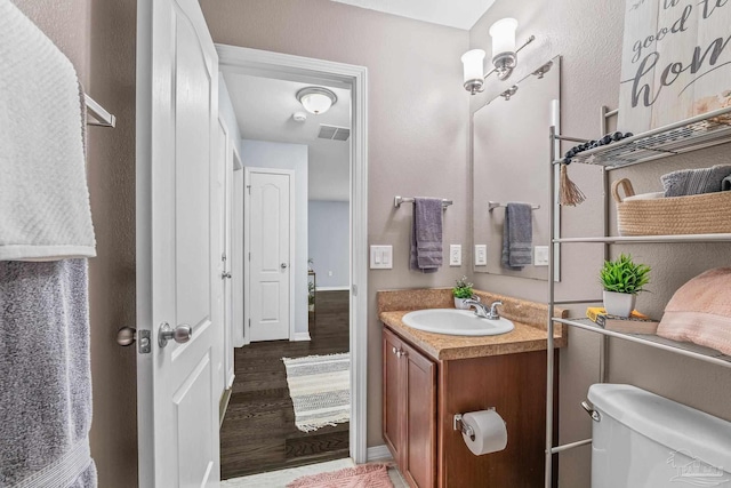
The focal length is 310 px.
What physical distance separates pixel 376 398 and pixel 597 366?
43.1 inches

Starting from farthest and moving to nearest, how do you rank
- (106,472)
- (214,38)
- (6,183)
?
(214,38) → (106,472) → (6,183)

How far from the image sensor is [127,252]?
3.10ft

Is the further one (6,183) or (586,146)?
(586,146)

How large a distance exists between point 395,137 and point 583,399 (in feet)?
4.96

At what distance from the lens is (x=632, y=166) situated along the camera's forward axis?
1053 mm

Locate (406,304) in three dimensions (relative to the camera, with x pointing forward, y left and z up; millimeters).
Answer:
(1784, -233, -348)

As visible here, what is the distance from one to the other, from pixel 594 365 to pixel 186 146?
1648 millimetres

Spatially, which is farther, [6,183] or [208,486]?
[208,486]

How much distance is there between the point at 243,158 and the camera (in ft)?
12.3

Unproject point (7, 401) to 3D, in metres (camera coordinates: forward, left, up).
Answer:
(0.40, 0.46, -0.20)

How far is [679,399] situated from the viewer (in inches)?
35.9

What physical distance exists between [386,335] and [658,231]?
1.23m

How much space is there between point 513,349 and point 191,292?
1.20 m

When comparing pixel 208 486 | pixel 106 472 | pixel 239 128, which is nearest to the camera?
pixel 106 472

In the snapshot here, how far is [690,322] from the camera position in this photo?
0.73 meters

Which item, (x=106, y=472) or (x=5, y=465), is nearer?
(x=5, y=465)

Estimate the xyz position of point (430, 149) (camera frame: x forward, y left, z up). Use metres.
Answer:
(1.87, -0.39, 0.57)

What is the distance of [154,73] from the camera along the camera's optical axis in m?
0.78

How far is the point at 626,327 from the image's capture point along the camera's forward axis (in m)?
0.87

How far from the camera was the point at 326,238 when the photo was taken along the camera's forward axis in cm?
870

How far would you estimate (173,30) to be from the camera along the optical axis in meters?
0.92

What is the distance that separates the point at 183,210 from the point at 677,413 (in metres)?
1.55
